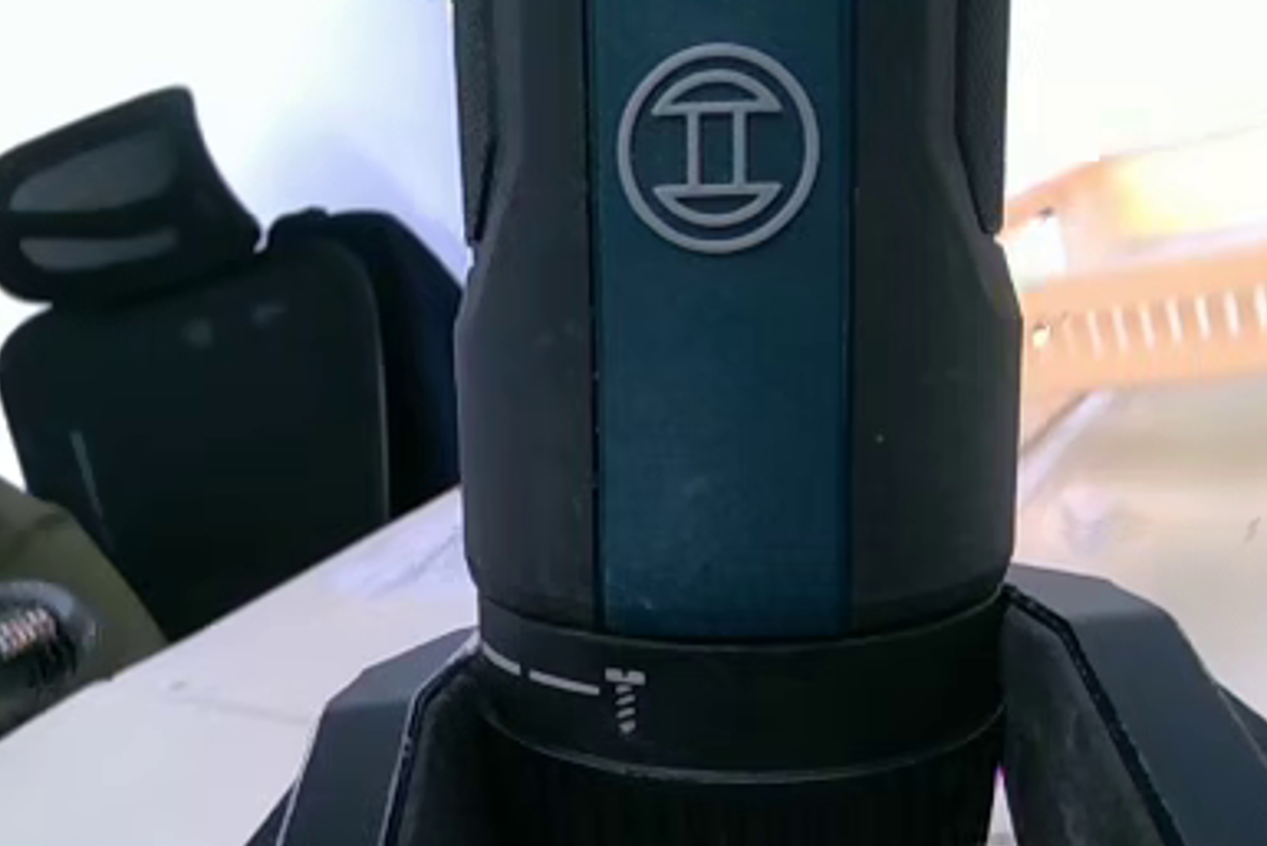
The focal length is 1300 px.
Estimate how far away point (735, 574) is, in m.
0.078
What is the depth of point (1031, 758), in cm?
8.4
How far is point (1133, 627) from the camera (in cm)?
7.9
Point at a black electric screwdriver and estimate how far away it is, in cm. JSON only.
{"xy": [738, 337], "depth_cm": 7.5}
